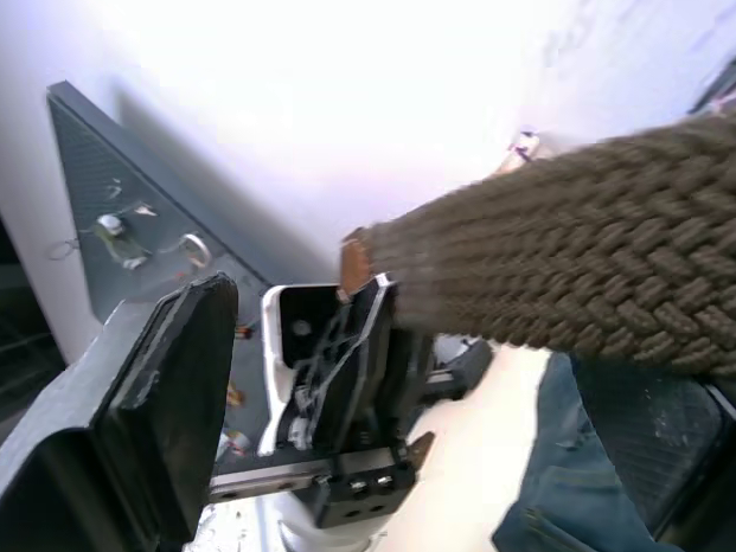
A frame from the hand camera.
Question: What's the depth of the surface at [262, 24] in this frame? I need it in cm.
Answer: Estimated at 85.5 cm.

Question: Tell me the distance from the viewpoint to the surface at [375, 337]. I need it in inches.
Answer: 5.5 in, roughly.

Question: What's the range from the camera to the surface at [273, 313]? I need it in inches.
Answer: 8.6 in from the camera.

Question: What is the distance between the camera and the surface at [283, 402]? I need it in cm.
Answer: Looks like 18.9 cm.

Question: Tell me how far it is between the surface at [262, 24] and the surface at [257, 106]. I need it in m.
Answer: Around 0.158 m.

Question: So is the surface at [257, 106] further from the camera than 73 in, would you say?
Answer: No

